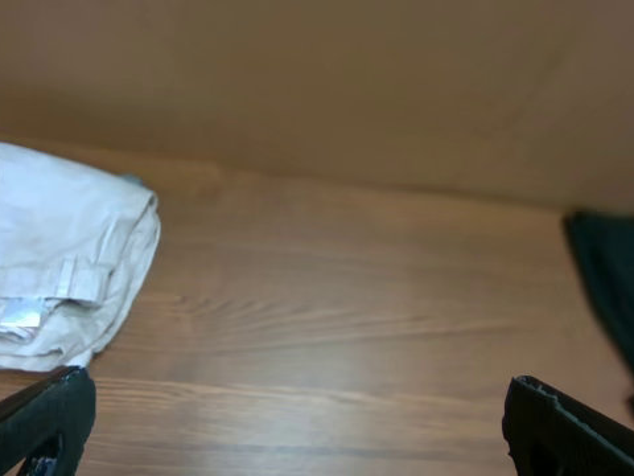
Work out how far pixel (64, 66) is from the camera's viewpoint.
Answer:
around 56.0 centimetres
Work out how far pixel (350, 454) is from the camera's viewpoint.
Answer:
around 55.8 centimetres
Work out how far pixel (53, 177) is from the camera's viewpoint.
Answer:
around 55.2 centimetres
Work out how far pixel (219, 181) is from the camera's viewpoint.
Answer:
around 72.7 centimetres
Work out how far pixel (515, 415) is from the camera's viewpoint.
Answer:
around 9.2 centimetres
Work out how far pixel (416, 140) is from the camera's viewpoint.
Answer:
around 70.0 centimetres
